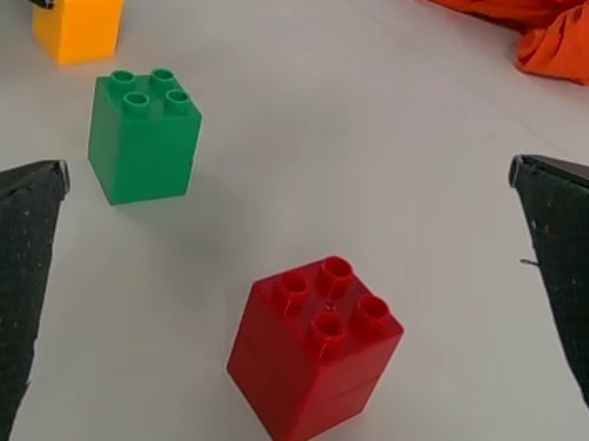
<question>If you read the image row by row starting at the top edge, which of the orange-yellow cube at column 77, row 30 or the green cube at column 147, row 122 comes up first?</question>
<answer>the orange-yellow cube</answer>
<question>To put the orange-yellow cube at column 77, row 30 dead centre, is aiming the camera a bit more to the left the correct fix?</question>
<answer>yes</answer>
